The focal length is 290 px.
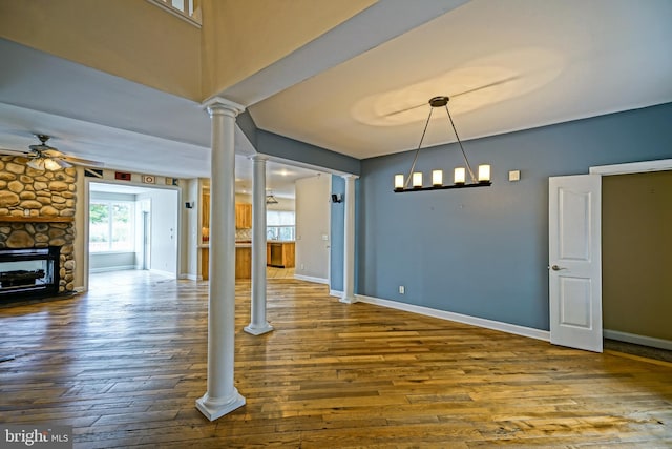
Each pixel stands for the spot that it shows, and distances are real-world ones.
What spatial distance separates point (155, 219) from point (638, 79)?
10.3 meters

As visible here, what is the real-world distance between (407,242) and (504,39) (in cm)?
342

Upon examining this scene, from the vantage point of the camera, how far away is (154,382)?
8.84 feet

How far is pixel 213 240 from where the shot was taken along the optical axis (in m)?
2.33

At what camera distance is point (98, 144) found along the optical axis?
467cm

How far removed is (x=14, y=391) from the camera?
2520 mm

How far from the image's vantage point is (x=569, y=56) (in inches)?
89.6

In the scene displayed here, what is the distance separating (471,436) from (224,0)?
3617 millimetres

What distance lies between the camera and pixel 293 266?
32.5 ft

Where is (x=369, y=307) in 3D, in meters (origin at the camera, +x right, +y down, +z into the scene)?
(0.60, 1.50, 5.27)

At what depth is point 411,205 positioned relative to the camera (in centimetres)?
506

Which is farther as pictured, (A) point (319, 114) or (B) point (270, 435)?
(A) point (319, 114)

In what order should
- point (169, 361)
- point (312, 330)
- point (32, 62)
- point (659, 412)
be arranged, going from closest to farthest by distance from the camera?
point (32, 62)
point (659, 412)
point (169, 361)
point (312, 330)

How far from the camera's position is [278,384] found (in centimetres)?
269

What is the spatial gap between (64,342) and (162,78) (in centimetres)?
357

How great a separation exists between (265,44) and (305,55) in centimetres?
33

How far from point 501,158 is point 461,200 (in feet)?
2.58

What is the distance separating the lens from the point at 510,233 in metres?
4.07

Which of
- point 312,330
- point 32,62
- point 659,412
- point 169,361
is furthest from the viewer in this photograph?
point 312,330

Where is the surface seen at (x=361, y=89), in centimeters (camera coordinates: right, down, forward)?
(25, -129, 280)

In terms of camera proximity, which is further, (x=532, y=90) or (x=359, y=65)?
(x=532, y=90)

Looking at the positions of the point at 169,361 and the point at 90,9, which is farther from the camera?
the point at 169,361

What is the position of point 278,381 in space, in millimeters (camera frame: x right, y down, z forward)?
(-539, 1474, 2746)
